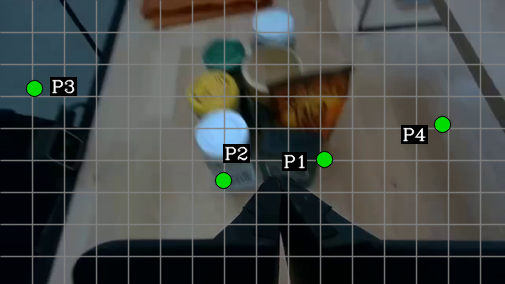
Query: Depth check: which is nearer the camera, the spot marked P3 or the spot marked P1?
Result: The spot marked P1.
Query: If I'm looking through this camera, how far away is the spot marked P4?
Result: Approximately 327 mm.
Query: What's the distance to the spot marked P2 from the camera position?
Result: Approximately 266 mm.
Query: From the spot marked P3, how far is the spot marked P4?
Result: Approximately 610 mm.
